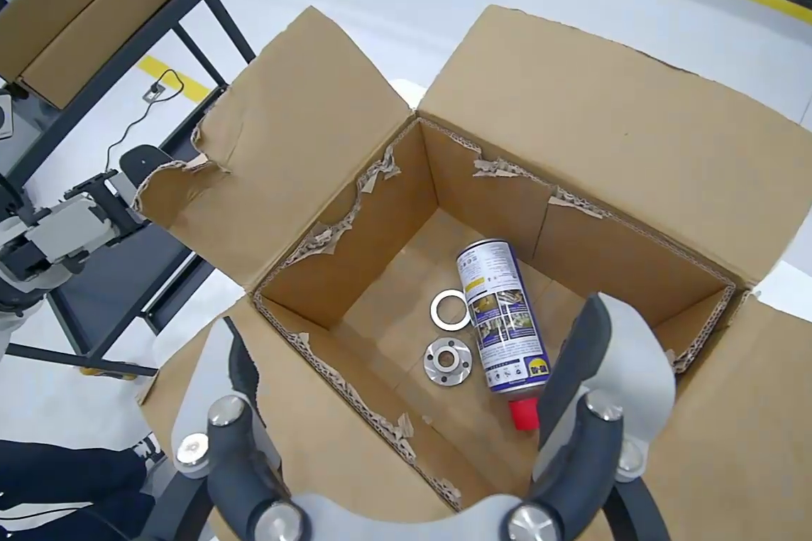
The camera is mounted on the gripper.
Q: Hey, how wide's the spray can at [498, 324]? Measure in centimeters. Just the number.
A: 6.2
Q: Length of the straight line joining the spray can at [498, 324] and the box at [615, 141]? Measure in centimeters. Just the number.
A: 18.8
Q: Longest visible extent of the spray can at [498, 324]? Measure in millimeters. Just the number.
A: 191
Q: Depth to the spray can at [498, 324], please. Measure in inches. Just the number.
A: 13.3
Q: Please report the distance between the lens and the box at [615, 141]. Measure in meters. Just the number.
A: 0.257
